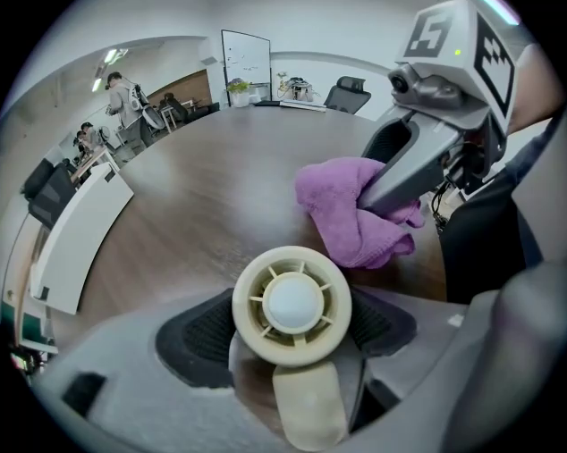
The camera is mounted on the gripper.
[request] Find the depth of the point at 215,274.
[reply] 116mm, roughly.
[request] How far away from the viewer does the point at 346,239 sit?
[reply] 97mm.
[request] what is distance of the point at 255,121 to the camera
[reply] Roughly 362mm.
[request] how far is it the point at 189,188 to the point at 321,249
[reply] Close to 207mm.
